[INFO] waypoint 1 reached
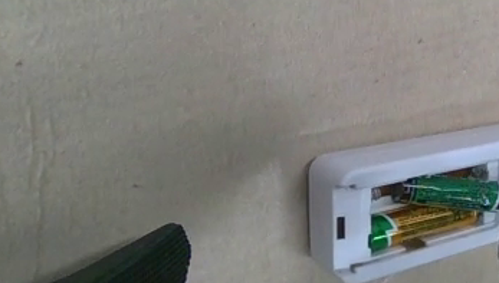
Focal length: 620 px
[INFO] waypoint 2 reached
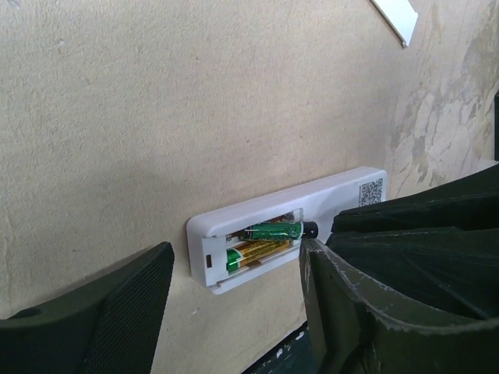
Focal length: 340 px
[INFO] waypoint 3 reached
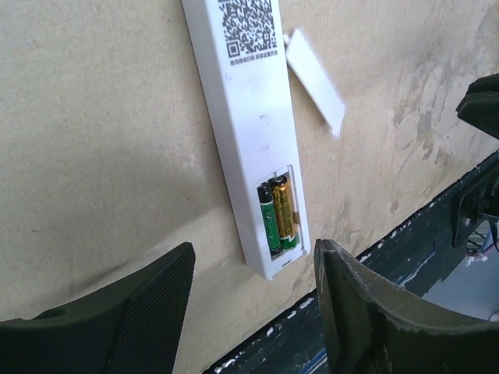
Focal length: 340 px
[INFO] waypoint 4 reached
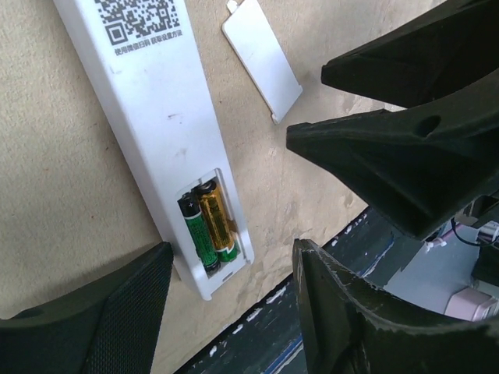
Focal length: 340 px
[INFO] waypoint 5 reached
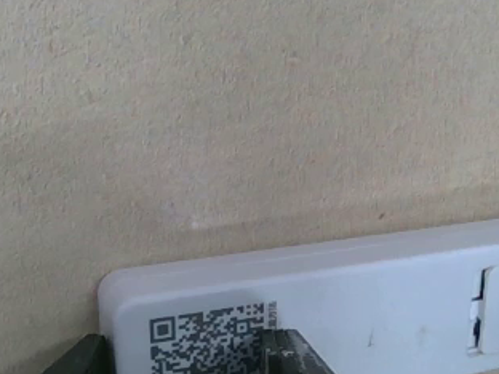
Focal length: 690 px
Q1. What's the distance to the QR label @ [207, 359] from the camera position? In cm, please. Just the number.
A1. 14

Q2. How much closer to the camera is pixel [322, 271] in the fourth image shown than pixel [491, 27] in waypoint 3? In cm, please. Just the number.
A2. 20

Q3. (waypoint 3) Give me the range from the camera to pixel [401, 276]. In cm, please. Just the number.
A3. 32

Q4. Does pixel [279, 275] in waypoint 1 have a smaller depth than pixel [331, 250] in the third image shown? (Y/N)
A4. N

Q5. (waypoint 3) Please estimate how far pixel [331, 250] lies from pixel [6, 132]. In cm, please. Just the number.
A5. 12

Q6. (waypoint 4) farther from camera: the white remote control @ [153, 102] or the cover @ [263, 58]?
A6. cover

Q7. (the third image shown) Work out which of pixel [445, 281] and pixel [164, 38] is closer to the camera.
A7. pixel [164, 38]

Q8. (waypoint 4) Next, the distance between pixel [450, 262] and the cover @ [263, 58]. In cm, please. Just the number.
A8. 56

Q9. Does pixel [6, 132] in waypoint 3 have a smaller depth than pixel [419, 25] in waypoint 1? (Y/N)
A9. Y

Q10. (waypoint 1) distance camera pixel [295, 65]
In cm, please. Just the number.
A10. 18

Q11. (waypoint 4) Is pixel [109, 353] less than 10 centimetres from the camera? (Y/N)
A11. Y

